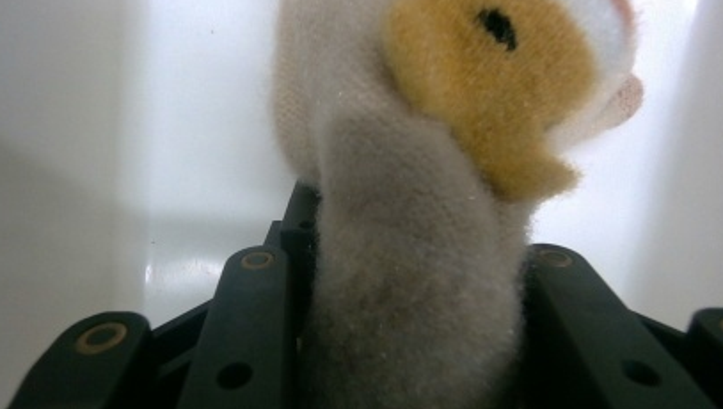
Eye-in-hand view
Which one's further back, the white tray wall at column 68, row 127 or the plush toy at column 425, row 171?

white tray wall

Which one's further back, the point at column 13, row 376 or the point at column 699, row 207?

point at column 699, row 207

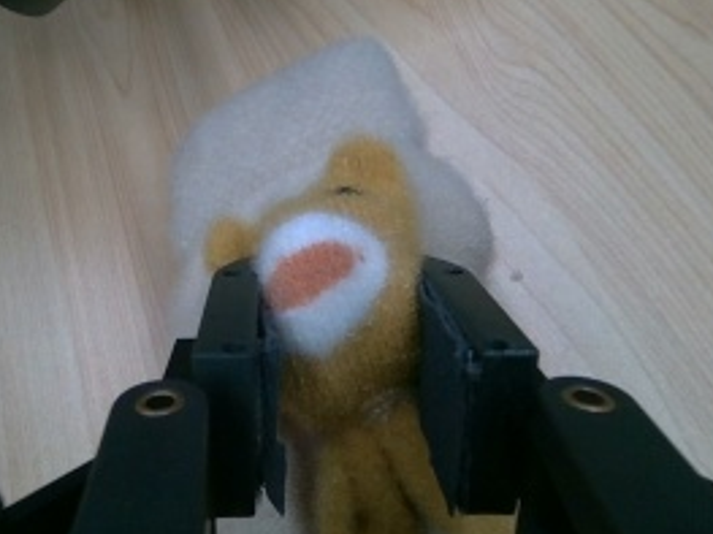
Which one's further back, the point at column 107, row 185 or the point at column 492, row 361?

point at column 107, row 185

